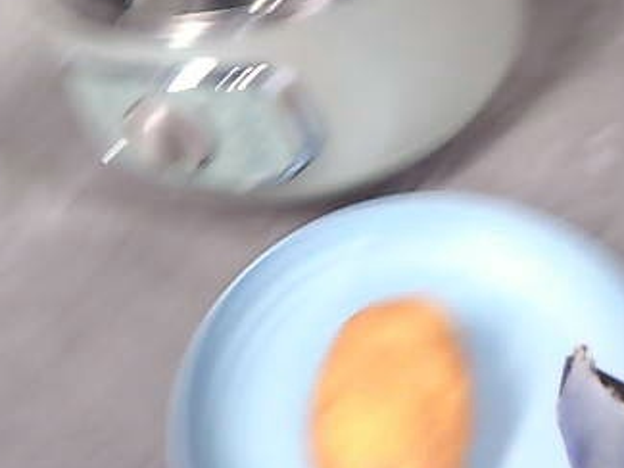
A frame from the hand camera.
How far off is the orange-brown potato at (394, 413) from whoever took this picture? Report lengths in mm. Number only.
313
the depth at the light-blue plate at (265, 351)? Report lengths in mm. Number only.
399
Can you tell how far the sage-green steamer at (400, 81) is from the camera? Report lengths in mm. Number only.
377
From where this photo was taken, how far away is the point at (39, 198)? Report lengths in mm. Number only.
498
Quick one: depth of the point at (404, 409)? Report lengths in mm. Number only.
314
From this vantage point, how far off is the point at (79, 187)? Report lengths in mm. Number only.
495
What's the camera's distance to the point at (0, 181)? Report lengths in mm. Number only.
512
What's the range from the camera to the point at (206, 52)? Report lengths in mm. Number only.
348
